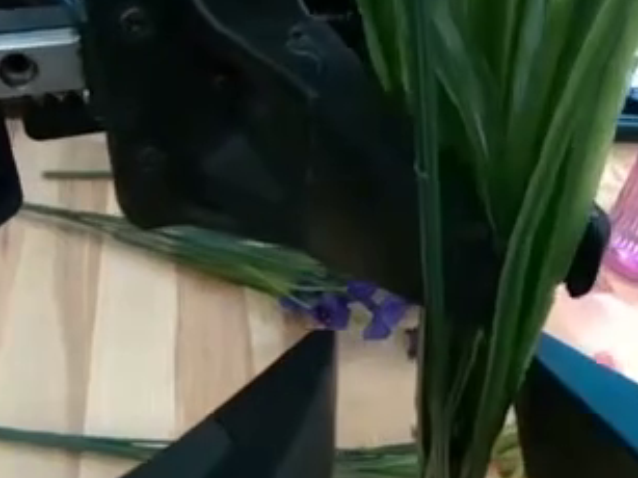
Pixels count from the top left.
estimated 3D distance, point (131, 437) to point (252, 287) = 12.4 cm
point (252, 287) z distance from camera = 43.2 cm
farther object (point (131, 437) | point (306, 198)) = point (131, 437)
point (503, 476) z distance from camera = 32.5 cm
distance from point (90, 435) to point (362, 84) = 29.5 cm
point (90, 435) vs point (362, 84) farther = point (90, 435)
